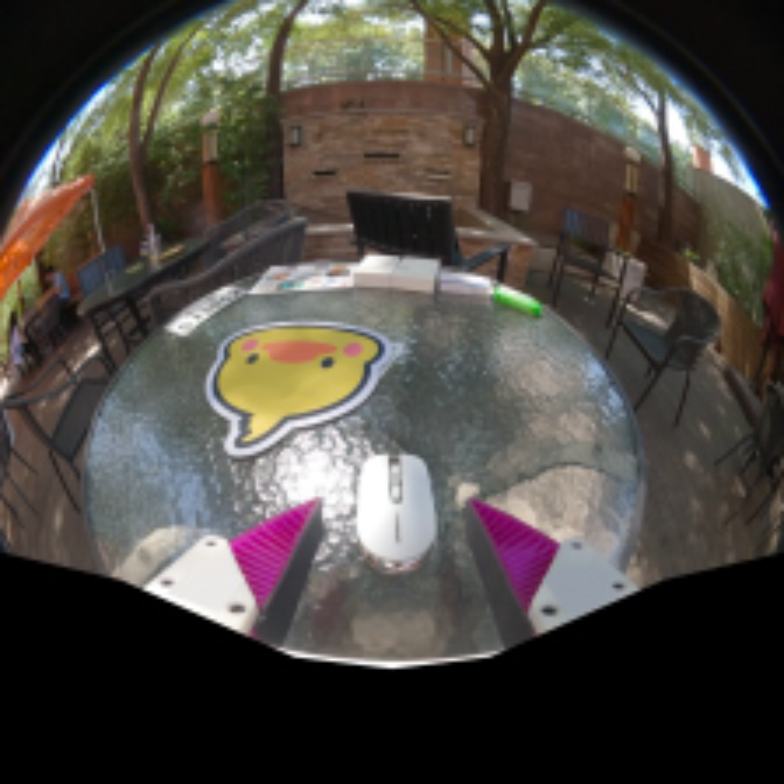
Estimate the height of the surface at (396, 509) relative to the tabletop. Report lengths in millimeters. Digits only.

23

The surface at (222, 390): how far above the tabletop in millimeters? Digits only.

0

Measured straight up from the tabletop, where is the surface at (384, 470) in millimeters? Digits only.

19

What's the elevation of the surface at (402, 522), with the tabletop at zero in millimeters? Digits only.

23

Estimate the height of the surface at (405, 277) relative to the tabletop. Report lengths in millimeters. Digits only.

23

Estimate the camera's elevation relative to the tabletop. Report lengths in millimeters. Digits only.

225

